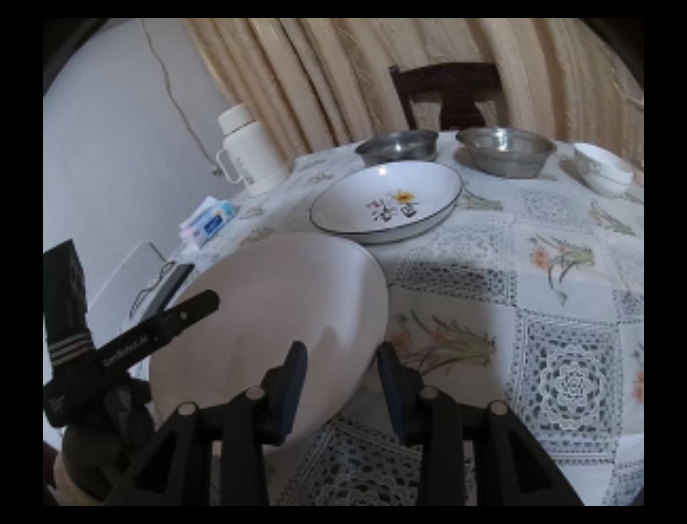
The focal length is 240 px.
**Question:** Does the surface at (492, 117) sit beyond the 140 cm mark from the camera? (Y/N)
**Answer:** N

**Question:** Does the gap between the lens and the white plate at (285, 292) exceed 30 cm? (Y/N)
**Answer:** N

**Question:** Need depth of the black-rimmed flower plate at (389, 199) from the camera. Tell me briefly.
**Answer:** Looks like 29.9 cm.

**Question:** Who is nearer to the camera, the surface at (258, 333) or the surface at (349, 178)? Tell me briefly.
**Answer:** It's the surface at (258, 333).

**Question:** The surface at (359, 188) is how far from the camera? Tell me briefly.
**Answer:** The depth is 32.2 cm.

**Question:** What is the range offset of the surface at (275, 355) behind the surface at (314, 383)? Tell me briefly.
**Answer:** 3.6 cm farther.

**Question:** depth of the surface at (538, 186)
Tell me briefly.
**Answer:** I'd estimate 23.3 cm.

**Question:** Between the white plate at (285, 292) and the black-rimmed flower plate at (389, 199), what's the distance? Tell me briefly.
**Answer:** Around 18.2 cm, point to point.

